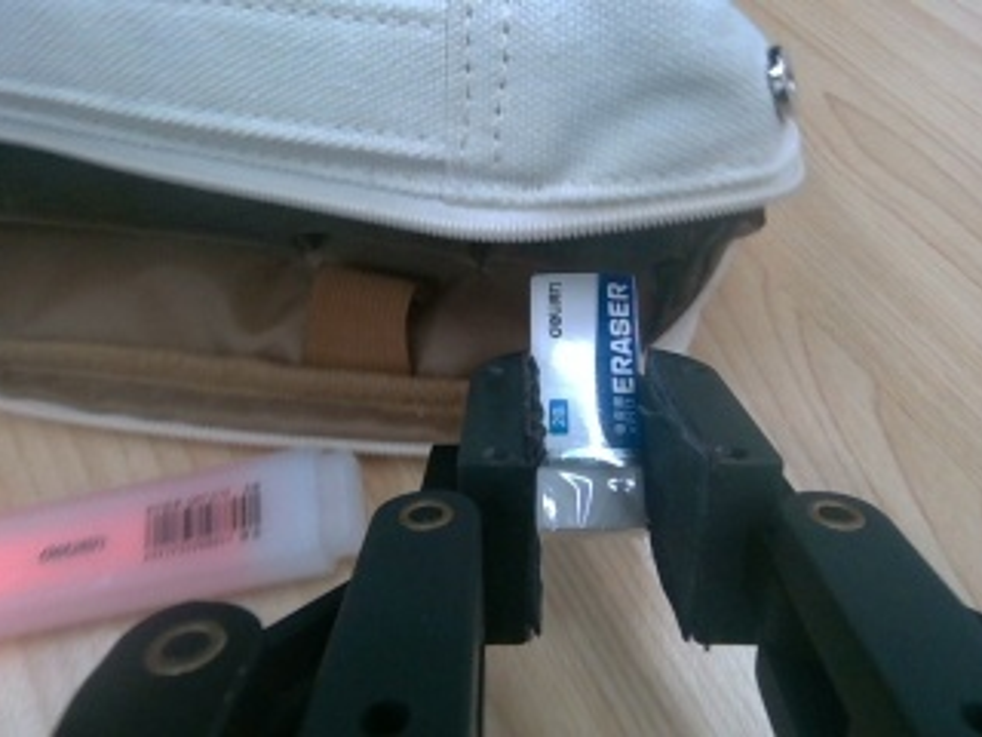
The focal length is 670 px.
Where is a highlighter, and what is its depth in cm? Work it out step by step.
Location: (243, 526)
Endpoints: (105, 491), (129, 608)
Apparent size = sqrt((129 - 105)^2 + (608 - 491)^2) = 119 px
True size: about 2.3 cm
Distance from the camera = focal length * true size / apparent size = 670 * 2.3 / 119 = 12.9 cm
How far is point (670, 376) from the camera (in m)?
0.09
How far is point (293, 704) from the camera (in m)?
0.06
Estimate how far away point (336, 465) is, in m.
0.13
